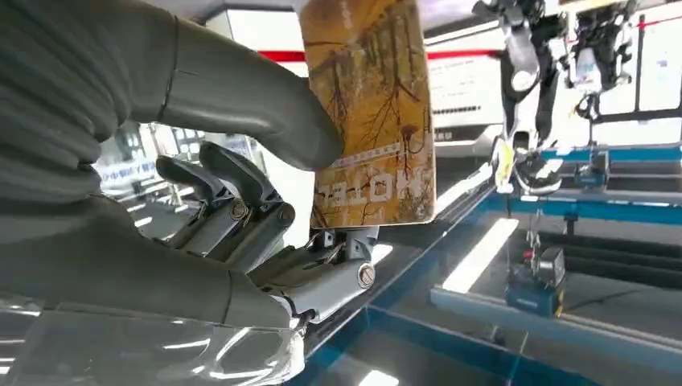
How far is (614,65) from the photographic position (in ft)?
10.909

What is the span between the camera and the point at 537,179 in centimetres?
194.2

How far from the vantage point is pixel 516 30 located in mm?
1520

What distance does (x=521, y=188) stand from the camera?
6.480 ft

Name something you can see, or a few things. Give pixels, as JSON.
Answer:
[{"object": "yellow-brown card", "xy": [374, 112]}]

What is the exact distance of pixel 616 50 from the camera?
10.800 feet

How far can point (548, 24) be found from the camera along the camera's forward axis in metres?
1.598
